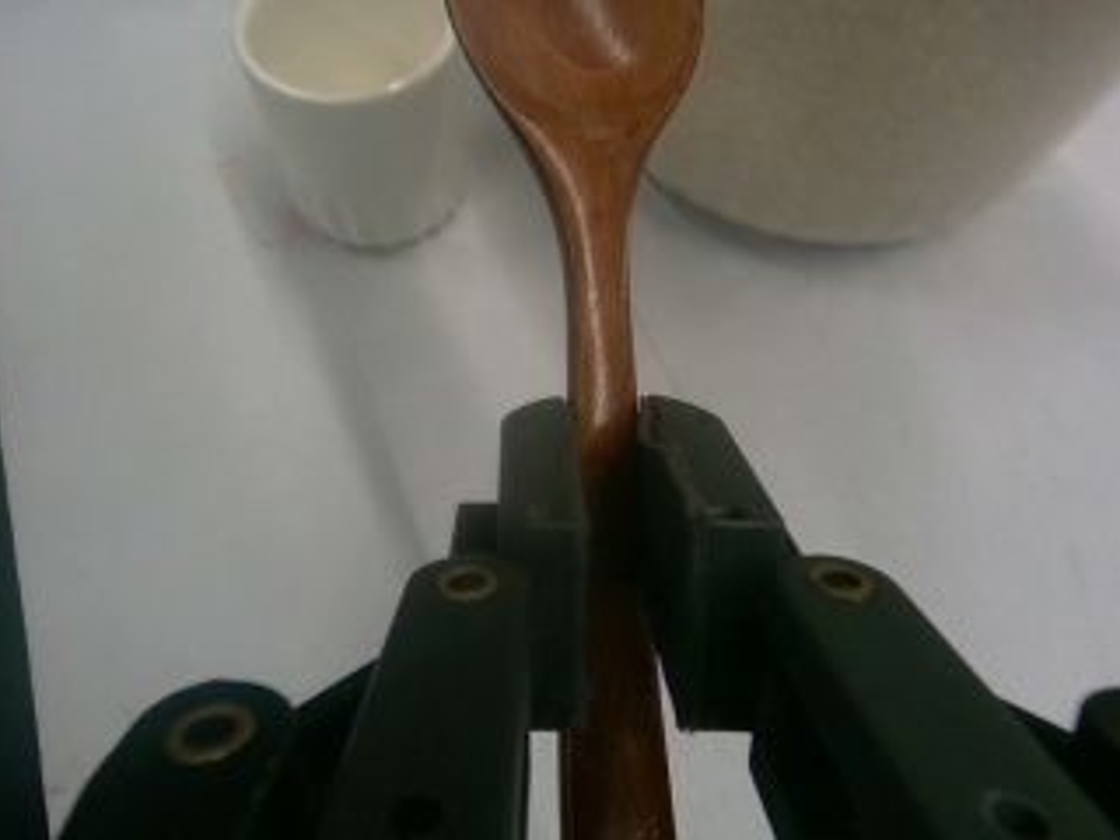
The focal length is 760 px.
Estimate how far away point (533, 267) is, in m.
0.26
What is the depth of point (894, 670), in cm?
5.9
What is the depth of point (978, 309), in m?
0.26
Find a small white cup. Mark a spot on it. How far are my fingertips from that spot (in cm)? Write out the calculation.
Where the fingertips would meet: at (597, 463), depth ~ 11.2 cm
Small white cup: at (355, 68), depth ~ 25.3 cm
Forward = object depth - fingertip depth = 25.3 - 11.2 = 14.1 cm
Right of the fingertips ~ -7.0 cm
Down from the fingertips ~ -12.3 cm
Straight-line distance = sqrt(forward**2 + right**2 + down**2) = sqrt(14.1**2 + (-7.0)**2 + (-12.3)**2) = 20.0 cm
